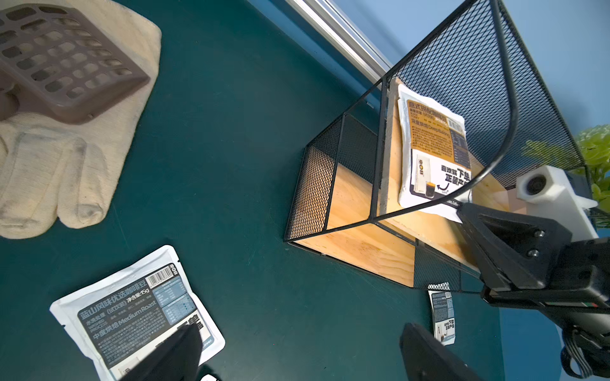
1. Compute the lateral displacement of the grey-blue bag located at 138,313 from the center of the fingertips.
left 15.5 cm
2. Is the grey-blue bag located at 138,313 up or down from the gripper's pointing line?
down
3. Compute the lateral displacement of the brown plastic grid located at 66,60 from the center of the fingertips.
left 21.9 cm
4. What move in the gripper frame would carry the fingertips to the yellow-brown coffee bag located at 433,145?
right 12.0 cm / up 4.3 cm / forward 13.2 cm
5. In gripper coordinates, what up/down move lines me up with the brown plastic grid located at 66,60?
up 10.9 cm
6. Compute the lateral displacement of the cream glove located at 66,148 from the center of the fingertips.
left 21.8 cm
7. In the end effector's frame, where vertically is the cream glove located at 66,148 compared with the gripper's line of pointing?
up 4.1 cm
